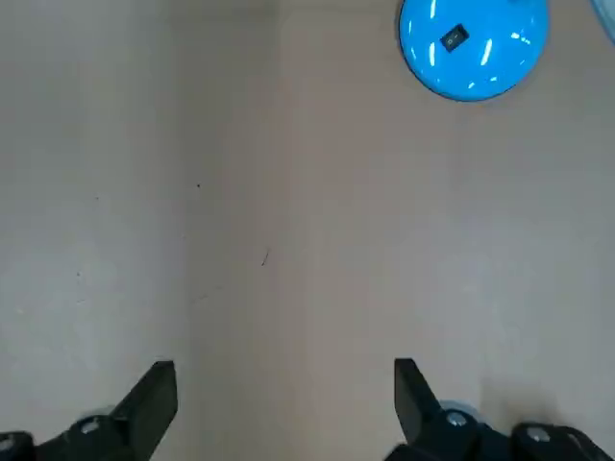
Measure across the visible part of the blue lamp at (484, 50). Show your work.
Physical size: about 12.8 cm
Edge pixels: (402, 50), (541, 50)
Apparent size = 541 - 402 = 139 px
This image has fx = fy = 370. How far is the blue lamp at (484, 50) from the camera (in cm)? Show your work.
Distance = focal length * physical size / apparent size = 370 * 12.8 / 139 = 34.1 cm
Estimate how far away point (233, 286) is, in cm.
37.9
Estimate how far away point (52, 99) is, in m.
0.361
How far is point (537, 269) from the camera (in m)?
0.378
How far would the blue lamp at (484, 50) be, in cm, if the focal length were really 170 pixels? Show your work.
Distance = focal length * physical size / apparent size = 170 * 12.8 / 139 = 15.7 cm
